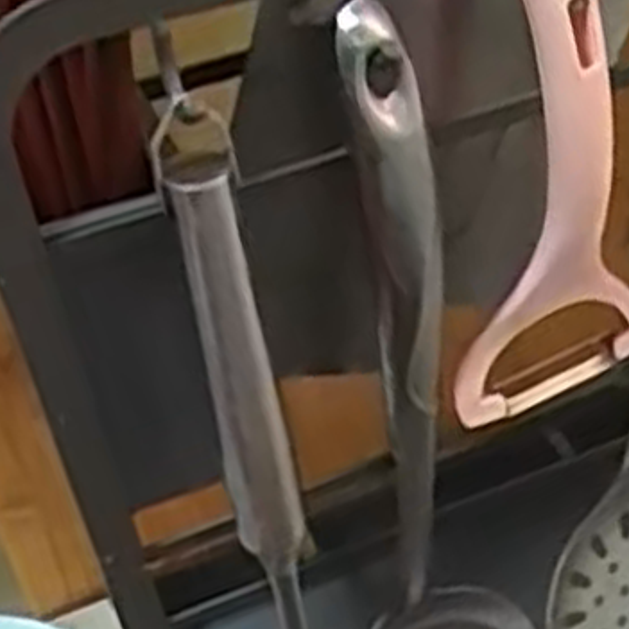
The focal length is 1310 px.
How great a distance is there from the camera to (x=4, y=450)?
505 mm

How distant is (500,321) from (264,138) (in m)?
0.090

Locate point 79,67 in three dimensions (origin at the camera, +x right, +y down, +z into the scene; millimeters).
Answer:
(-54, -57, 313)

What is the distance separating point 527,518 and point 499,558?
0.89 inches

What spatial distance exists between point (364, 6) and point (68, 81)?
7.3 cm

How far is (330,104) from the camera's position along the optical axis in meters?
0.395

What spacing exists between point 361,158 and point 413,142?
0.046 ft

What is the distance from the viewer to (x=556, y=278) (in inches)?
14.96

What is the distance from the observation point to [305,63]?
0.372m

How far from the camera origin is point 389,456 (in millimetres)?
429

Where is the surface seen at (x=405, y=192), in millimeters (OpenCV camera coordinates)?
(24, -32, 346)

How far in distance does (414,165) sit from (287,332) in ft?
0.540

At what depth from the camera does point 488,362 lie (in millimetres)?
399

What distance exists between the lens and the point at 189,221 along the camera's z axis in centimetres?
32.6

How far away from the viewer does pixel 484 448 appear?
2.001ft

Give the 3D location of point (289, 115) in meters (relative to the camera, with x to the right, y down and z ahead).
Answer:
(-0.007, -0.059, 0.392)

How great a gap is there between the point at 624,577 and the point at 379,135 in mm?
270

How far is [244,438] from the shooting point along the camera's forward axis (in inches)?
14.67
